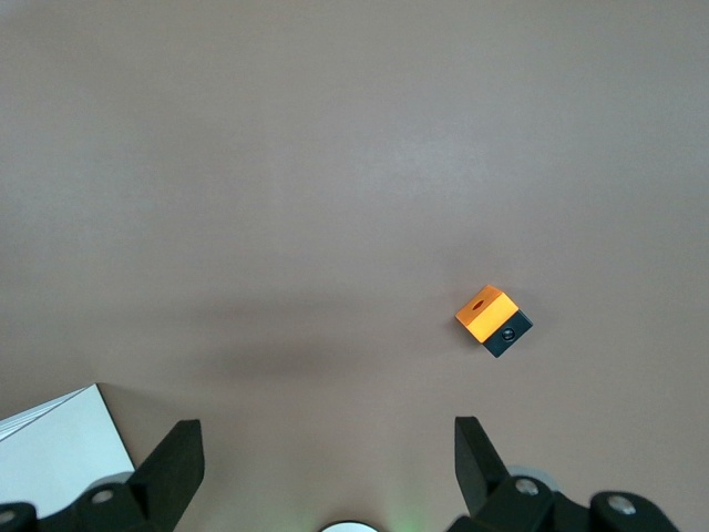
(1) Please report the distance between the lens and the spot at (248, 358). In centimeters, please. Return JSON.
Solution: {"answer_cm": 68.2}
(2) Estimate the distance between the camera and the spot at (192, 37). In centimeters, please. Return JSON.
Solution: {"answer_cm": 62.4}
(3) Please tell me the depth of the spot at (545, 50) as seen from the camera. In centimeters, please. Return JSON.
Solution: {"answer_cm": 62.3}
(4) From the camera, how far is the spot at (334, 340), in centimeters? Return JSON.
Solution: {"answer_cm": 67.8}
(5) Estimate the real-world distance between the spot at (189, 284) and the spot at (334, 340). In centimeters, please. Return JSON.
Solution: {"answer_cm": 24.2}
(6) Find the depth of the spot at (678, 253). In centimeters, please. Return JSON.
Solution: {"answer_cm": 65.7}
